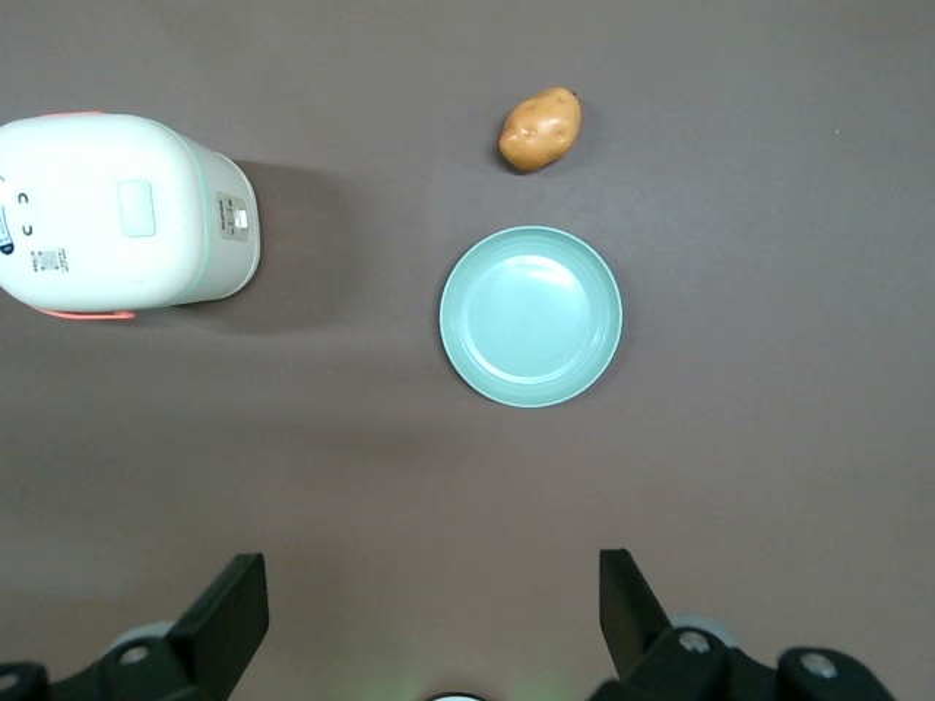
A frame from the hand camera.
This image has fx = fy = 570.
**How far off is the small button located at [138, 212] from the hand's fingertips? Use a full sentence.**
The separation between the fingertips and the small button located at [138, 212] measures 17.1 inches.

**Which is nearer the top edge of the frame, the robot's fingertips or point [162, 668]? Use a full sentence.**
The robot's fingertips are nearer the top of the frame than point [162, 668].

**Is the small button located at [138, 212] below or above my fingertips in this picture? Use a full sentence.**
The small button located at [138, 212] appears above the fingertips in the picture.

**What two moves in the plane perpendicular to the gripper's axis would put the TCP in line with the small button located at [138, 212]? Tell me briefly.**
Go 10.5 inches to the left and 5.0 inches up.

